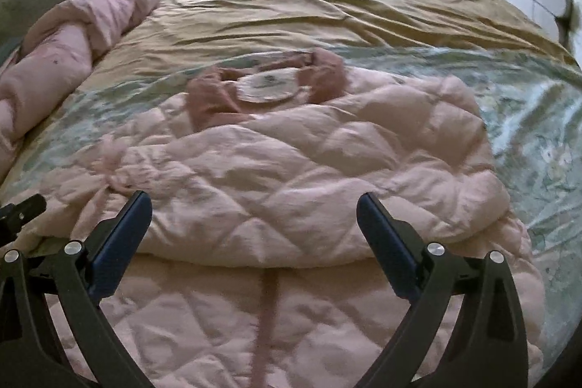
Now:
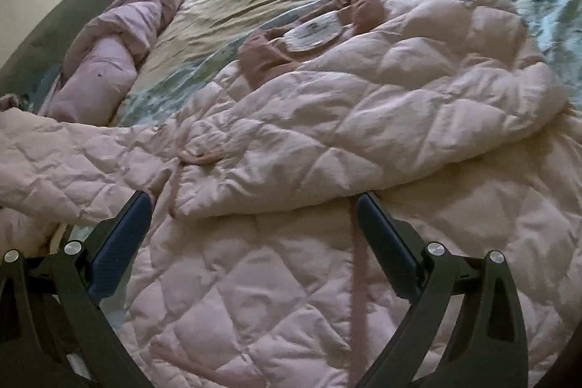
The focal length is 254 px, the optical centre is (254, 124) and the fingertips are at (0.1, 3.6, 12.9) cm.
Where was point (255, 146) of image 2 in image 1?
[182, 195]
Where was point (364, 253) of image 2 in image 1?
[270, 321]
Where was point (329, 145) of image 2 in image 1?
[253, 215]
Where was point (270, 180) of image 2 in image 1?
[190, 235]
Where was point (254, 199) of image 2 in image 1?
[171, 247]
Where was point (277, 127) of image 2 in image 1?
[207, 182]
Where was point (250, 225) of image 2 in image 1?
[165, 268]
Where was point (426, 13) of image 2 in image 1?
[385, 100]
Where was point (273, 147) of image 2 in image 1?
[199, 203]
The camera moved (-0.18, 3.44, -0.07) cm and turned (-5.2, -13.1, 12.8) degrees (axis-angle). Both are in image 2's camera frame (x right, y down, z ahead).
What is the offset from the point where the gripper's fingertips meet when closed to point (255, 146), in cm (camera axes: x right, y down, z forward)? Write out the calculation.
In image 1: (182, 195)
Lens distortion: too large to triangulate
Depth by eye ≈ 25.2 cm
Right of the camera = (x - centre x) · depth / focal length = (255 - 254) · 25.2 / 254 = 0.1 cm
Down from the camera = (y - centre y) · depth / focal length = (146 - 124) · 25.2 / 254 = 2.2 cm
Offset = (right, down, depth) - fingertips = (0.1, 2.2, 25.2) - (0.1, 3.6, 12.9) = (0.0, -1.4, 12.3) cm
Between the fingers? no
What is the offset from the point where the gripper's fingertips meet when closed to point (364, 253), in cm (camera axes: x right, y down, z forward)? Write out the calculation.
In image 1: (270, 321)
Lens distortion: too large to triangulate
Depth by eye ≈ 16.1 cm
Right of the camera ≈ 8.3 cm
Down from the camera ≈ 9.7 cm
Offset = (right, down, depth) - fingertips = (8.3, 9.7, 16.1) - (0.1, 3.6, 12.9) = (8.2, 6.1, 3.2) cm
Between the fingers? no
